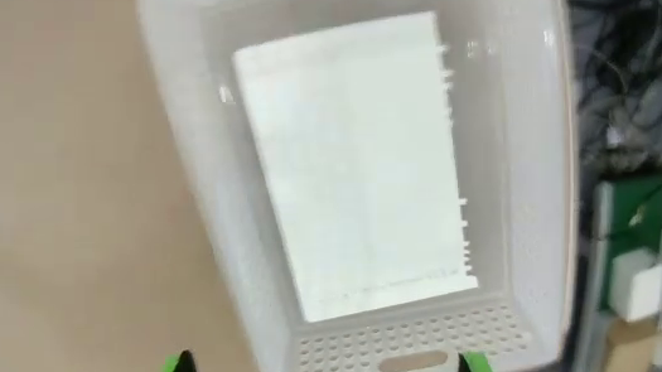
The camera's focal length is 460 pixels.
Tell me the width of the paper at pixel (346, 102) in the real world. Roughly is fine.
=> 13 cm.
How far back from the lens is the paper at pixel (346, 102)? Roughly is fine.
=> 30 cm.
